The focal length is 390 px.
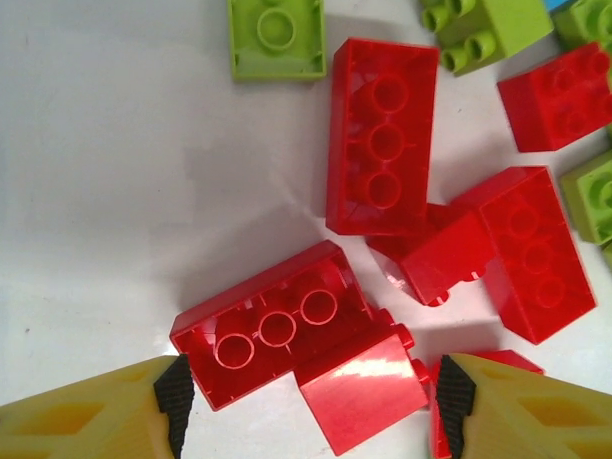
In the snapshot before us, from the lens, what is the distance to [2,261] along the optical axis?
13.3 centimetres

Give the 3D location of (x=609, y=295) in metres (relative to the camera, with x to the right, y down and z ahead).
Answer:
(0.146, 0.032, 0.187)

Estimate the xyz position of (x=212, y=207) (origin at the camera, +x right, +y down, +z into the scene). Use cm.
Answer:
(-3.4, -0.8, 14.4)

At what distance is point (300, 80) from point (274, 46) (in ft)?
0.060

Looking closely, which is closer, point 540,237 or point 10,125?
point 10,125

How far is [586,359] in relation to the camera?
19.0 cm

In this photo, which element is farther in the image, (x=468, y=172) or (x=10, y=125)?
(x=468, y=172)

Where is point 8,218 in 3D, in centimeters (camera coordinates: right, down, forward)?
(-10.0, -0.4, 13.1)

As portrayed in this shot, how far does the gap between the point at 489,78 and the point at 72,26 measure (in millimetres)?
154

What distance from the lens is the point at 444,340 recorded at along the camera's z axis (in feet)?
0.565

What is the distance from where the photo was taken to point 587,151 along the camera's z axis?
0.171 meters

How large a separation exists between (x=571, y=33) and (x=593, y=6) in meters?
0.013

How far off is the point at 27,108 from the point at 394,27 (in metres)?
0.132

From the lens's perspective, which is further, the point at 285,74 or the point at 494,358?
the point at 494,358

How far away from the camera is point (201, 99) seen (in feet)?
0.453

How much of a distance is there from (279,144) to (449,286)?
79 mm

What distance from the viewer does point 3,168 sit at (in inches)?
5.08

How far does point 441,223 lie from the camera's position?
0.445ft

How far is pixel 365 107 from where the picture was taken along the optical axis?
129 mm

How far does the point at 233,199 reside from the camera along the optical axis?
145 mm

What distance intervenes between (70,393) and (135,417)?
1.5cm
